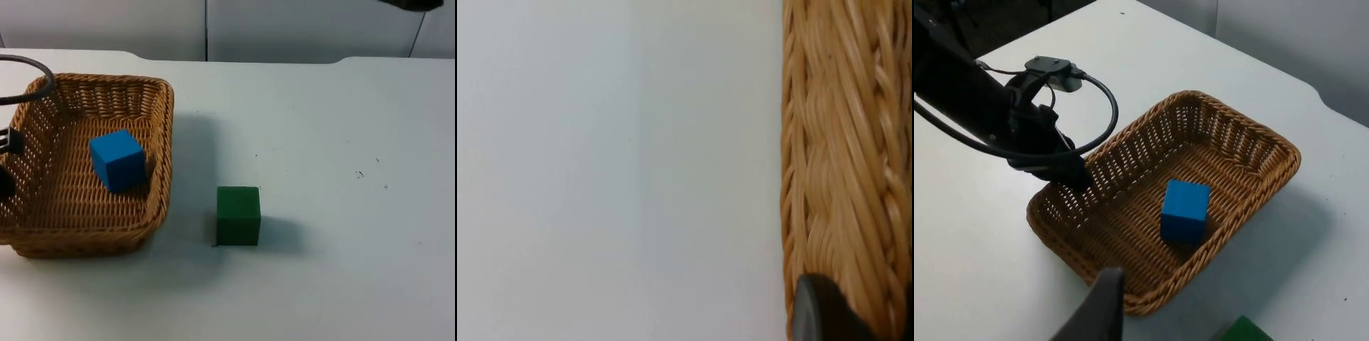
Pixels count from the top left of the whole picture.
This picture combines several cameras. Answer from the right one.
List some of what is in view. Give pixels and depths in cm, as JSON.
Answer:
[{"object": "basket", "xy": [1127, 240], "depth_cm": 52.2}]

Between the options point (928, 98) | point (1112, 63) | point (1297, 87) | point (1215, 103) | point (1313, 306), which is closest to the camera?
point (928, 98)

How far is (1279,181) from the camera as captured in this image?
0.496 meters

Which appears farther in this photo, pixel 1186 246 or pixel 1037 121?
pixel 1186 246

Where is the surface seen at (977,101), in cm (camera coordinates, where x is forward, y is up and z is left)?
(38.4, 7.2, 14.4)

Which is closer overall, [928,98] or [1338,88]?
[928,98]

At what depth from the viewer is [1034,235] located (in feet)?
1.781

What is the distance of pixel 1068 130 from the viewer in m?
0.668

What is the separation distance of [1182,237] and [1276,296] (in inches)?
4.70

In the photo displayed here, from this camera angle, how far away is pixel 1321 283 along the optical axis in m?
0.482

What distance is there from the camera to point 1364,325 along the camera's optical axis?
449 mm

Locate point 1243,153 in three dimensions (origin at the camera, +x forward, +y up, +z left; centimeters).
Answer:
(58.6, 3.9, -13.8)

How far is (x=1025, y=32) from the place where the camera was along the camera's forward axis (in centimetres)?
219.4

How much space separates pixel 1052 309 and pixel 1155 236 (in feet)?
0.473

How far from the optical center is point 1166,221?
49.0cm

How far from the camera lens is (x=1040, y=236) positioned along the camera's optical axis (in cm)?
46.4

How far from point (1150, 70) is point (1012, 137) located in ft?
1.310

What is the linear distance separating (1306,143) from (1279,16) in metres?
0.255
